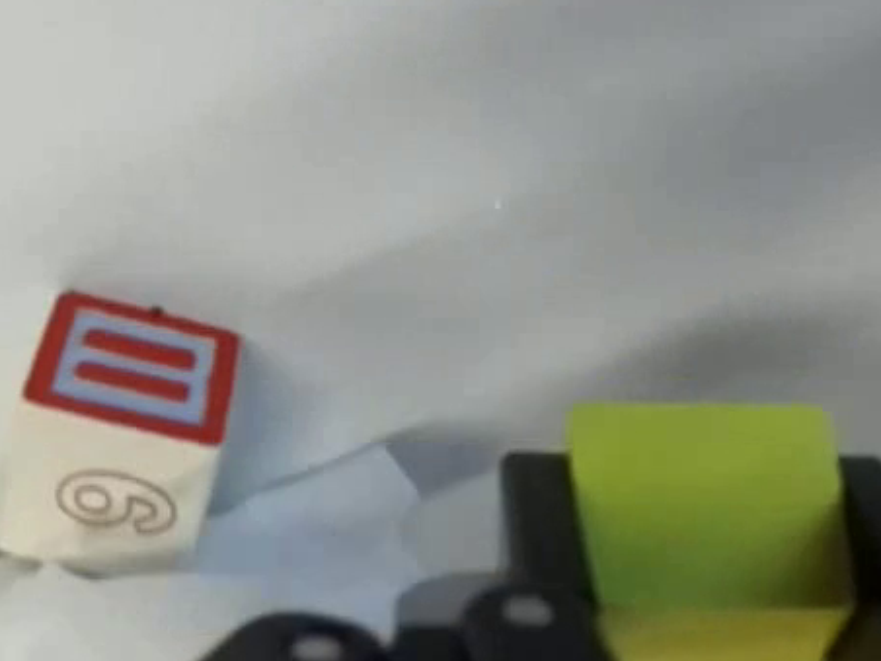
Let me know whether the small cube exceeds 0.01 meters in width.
Yes
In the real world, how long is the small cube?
0.04 meters
